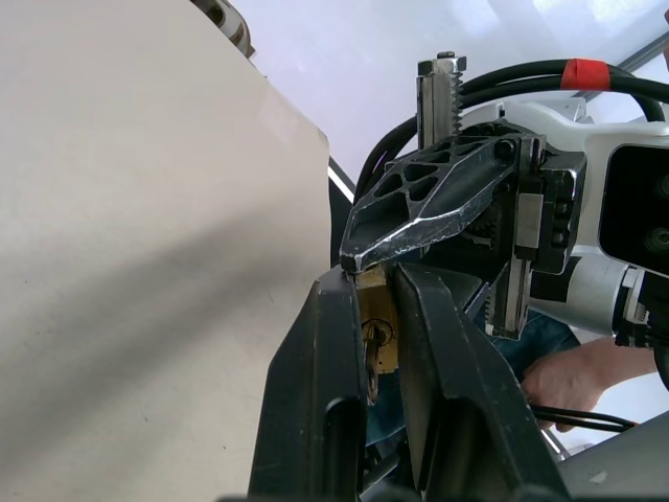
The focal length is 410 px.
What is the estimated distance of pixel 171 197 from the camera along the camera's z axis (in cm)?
26.8

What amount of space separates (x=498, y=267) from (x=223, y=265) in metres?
0.183

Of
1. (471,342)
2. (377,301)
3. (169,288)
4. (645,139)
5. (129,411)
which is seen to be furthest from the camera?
(169,288)

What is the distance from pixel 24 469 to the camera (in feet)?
0.455

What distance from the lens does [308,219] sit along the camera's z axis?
0.389m

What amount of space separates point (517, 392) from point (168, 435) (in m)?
0.168

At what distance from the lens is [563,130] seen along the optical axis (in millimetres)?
149

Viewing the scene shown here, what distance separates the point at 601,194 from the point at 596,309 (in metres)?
0.197

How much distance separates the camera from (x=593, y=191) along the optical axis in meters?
0.141

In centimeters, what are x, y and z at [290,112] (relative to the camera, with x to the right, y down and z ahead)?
(-5.4, -17.0, 50.0)

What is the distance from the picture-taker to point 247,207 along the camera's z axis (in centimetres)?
32.5

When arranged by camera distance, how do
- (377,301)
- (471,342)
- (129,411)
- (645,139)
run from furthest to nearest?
(129,411) > (645,139) > (377,301) > (471,342)

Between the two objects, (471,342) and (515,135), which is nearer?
(471,342)

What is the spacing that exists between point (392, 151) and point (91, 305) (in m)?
0.157

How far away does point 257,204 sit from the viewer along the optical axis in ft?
1.112

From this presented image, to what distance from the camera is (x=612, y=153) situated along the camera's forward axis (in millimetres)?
135

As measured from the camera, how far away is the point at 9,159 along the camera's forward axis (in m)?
0.197

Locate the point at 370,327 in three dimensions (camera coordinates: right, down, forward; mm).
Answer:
(8, 16, 90)

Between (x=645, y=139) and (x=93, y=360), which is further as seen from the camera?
(x=93, y=360)

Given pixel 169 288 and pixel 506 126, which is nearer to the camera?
pixel 506 126

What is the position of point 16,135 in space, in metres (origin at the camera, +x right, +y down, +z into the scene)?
(-0.162, -0.059, 0.206)

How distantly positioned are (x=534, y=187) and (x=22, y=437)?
0.195m

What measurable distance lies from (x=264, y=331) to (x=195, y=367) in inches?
2.36
